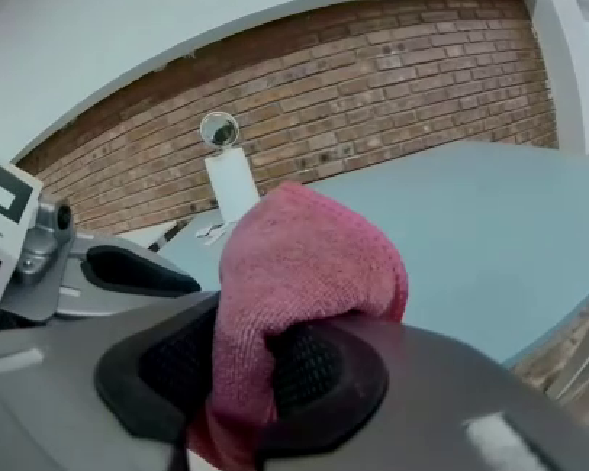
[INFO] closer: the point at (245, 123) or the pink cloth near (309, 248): The pink cloth near (309, 248)
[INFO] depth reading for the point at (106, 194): 87.0 centimetres
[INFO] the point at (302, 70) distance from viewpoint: 70.0 centimetres
